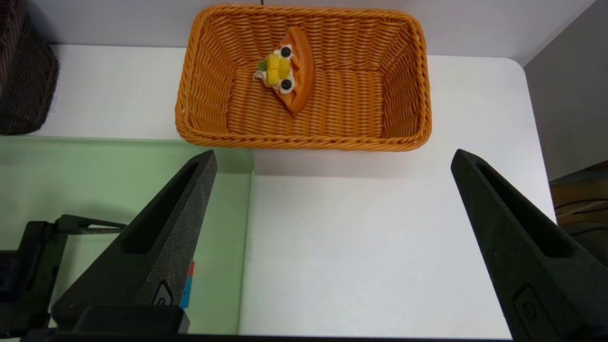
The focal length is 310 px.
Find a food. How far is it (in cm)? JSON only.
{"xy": [286, 69], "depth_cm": 38.0}
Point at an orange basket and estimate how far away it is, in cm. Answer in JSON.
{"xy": [366, 113], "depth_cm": 44.2}
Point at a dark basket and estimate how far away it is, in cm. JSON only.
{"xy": [28, 61], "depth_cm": 40.5}
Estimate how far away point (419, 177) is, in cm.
42.3
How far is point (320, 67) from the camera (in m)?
0.464
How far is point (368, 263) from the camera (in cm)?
38.7
